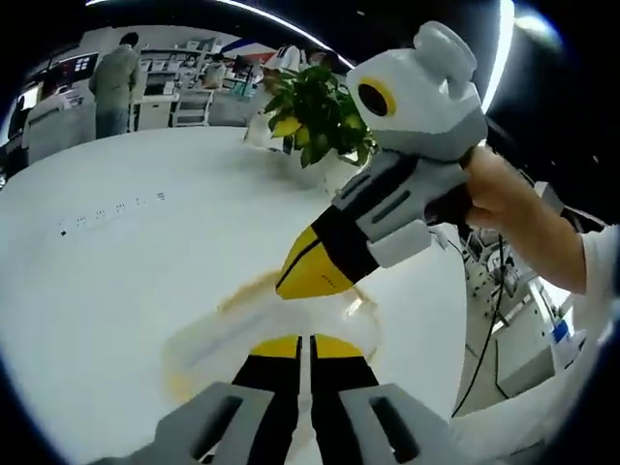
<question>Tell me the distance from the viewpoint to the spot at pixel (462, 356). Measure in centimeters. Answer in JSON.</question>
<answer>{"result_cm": 25.2}</answer>
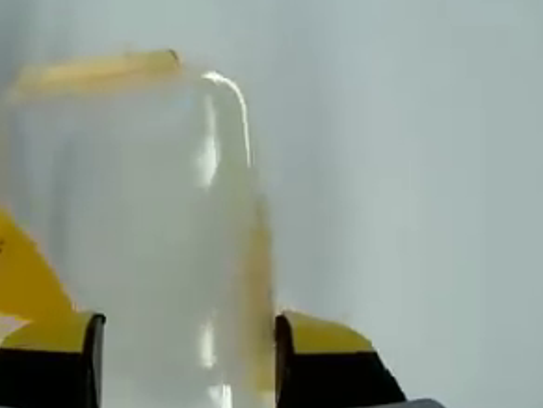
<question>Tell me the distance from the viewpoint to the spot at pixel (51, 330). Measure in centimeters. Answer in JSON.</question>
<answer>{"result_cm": 8.8}</answer>
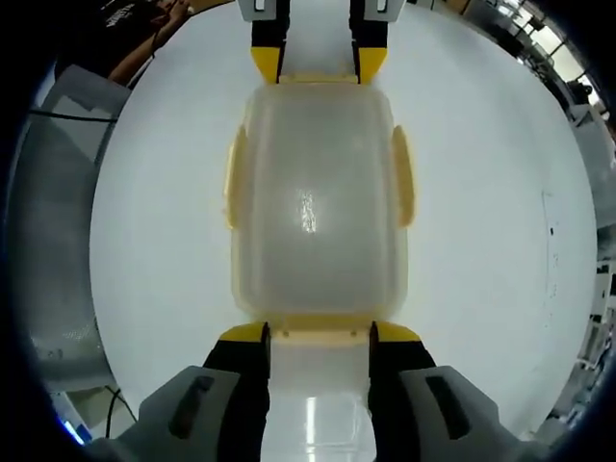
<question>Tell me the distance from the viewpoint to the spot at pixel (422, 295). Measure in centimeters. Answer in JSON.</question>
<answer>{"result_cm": 12.4}</answer>
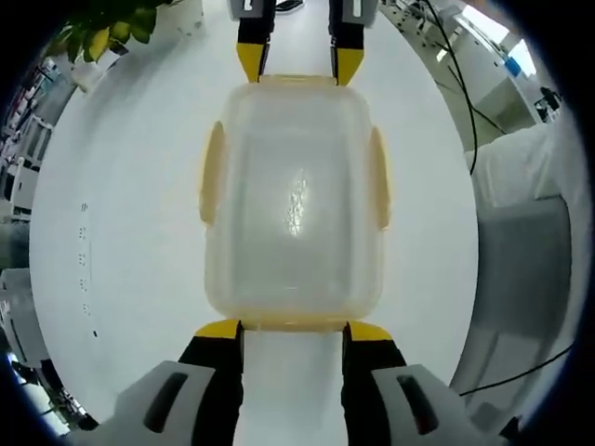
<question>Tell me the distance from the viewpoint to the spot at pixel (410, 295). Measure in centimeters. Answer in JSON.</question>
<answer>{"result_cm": 17.8}</answer>
